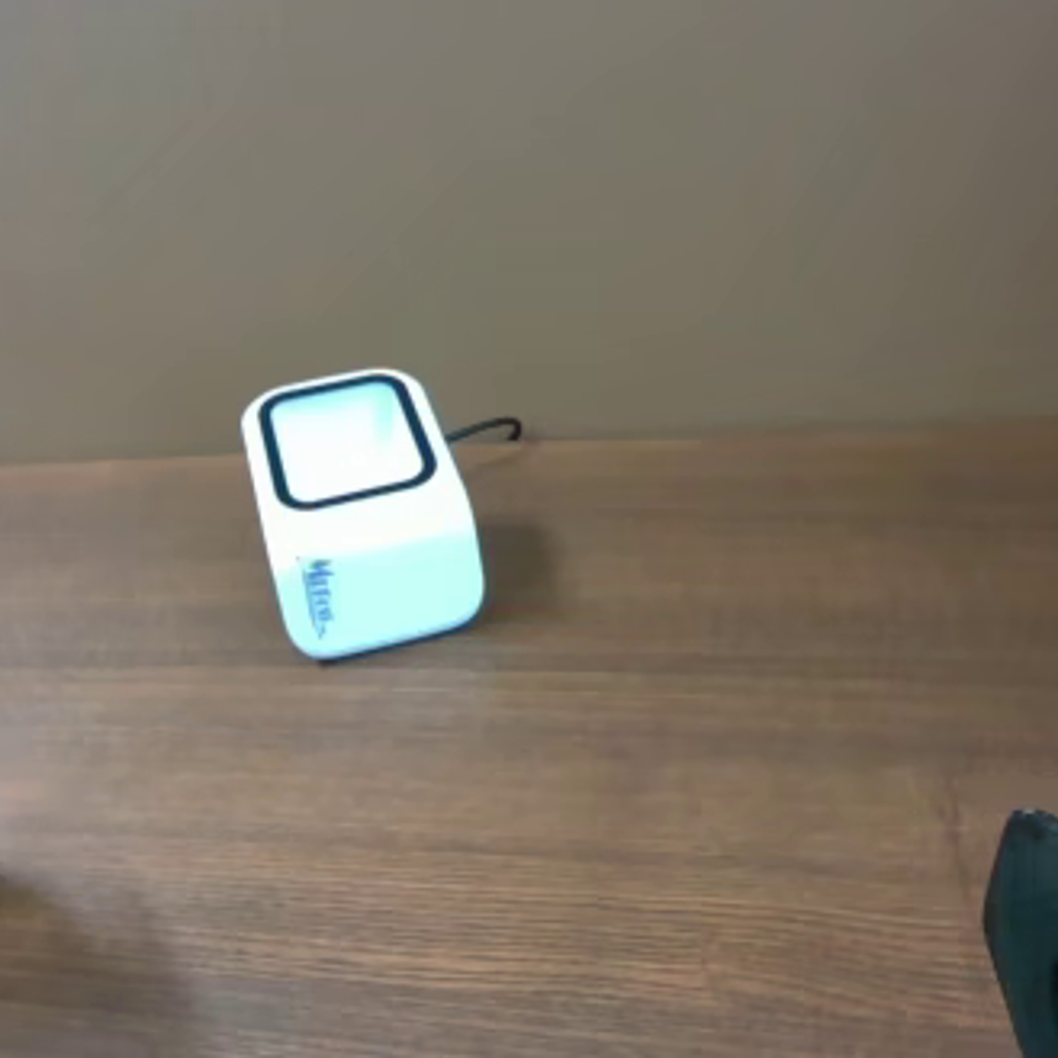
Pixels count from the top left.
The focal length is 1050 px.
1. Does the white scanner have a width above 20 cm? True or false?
False
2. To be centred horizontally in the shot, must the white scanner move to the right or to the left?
Right
